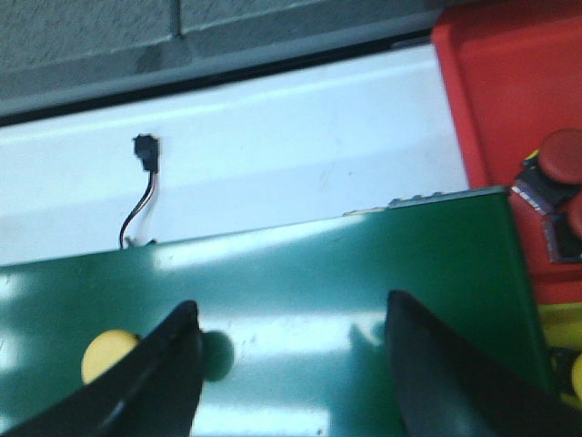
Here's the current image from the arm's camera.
> If the hand keeps moving straight where it points, how far until the fingertips are level with the red cap at (560, 150)? A rough figure will do.
184 millimetres.
> What's the left/right, up/down, in/out move that gets the jaws onto the yellow button at (120, 345)? A rough figure will do.
Left 106 millimetres, then down 103 millimetres, then forward 128 millimetres.
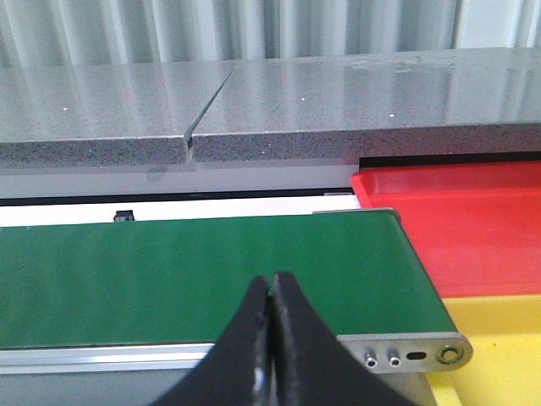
> If the hand keeps moving straight where it points, how far until the fingertips are level with the yellow tray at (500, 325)? A rough figure will do.
178 millimetres.
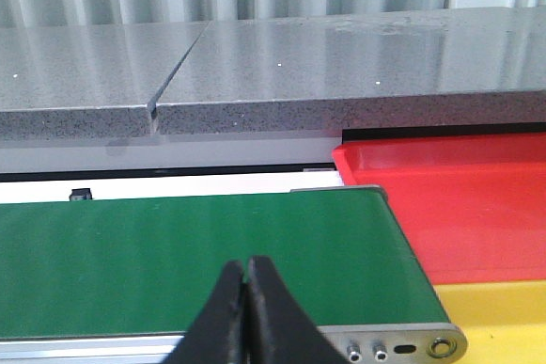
> If the hand keeps moving straight where it points, how far until the fingertips are level with the yellow tray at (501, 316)? A rough figure will do.
179 millimetres.
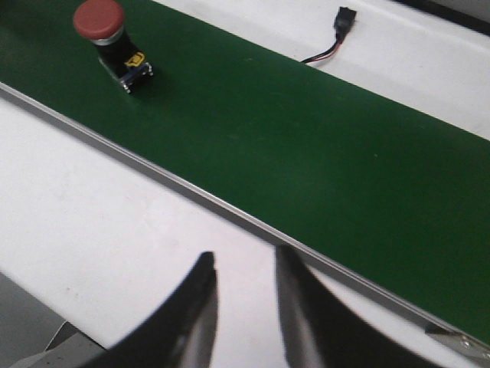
> If the hand keeps moving straight where it points, how far until the fingertips are level with the red button? A rough figure will do.
185 millimetres.
